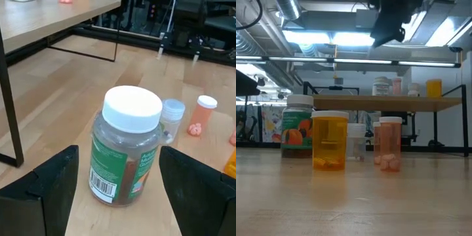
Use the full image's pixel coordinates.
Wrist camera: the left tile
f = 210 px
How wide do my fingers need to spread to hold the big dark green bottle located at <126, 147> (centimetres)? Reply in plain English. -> 6.0cm
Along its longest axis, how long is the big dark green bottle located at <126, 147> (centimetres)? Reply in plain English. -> Approximately 12.2cm.
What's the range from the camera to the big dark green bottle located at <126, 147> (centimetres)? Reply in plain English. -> Somewhere near 17.7cm.
